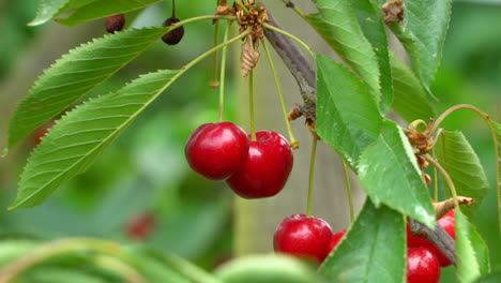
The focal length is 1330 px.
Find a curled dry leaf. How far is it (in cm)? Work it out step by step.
Position in the image: (248, 57)
Opposite edges: (245, 76), (251, 35)
Size in the image = √((251 − 245)² + (76 − 35)²) = 41 px
True size ≈ 1.3 cm
Depth = focal length × true size / size in the image = 1330 × 1.3 / 41 = 42.2 cm
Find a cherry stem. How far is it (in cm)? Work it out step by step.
Position in the image: (281, 97)
Opposite edges: (264, 42), (294, 148)
Size in the image = √((294 − 264)² + (148 − 42)²) = 110 px
True size ≈ 3.7 cm
Depth = focal length × true size / size in the image = 1330 × 3.7 / 110 = 44.7 cm
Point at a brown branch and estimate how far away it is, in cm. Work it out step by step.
Position in the image: (293, 61)
Opposite edges: (268, 11), (316, 100)
Size in the image = √((316 − 268)² + (100 − 11)²) = 101 px
True size ≈ 3.3 cm
Depth = focal length × true size / size in the image = 1330 × 3.3 / 101 = 43.5 cm
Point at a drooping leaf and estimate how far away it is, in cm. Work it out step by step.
Position in the image: (91, 132)
Opposite edges: (10, 207), (247, 31)
Size in the image = √((247 − 10)² + (207 − 31)²) = 295 px
True size ≈ 9.5 cm
Depth = focal length × true size / size in the image = 1330 × 9.5 / 295 = 42.8 cm
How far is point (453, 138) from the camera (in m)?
0.461
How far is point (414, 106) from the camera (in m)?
0.481
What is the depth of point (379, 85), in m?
0.419
